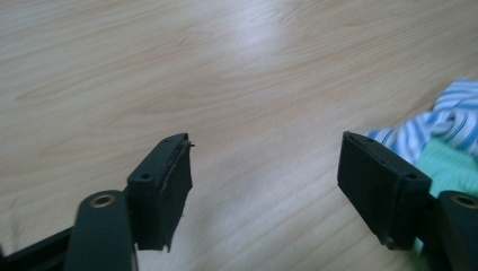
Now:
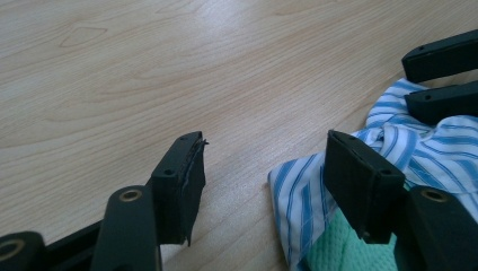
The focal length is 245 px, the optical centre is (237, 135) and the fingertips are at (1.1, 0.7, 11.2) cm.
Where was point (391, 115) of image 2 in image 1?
[459, 100]
